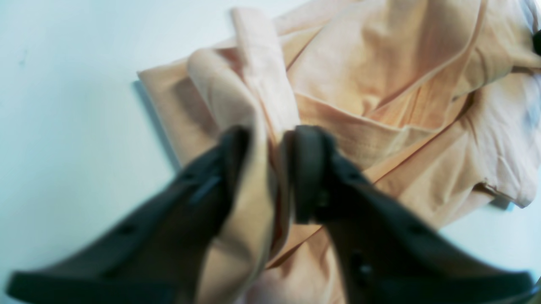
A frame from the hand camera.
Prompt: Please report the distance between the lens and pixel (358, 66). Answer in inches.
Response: 5.9 inches.

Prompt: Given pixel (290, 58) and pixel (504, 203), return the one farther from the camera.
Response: Pixel (504, 203).

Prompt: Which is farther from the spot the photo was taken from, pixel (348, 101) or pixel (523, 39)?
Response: Pixel (523, 39).

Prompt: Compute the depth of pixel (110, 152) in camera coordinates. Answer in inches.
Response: 6.0 inches.

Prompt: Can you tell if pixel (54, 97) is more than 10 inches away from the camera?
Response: No.

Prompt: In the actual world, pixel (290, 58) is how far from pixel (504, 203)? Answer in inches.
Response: 8.4 inches.

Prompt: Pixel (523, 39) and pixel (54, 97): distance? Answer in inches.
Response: 14.9 inches.

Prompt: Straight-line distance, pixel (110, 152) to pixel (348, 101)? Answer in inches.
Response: 6.4 inches.

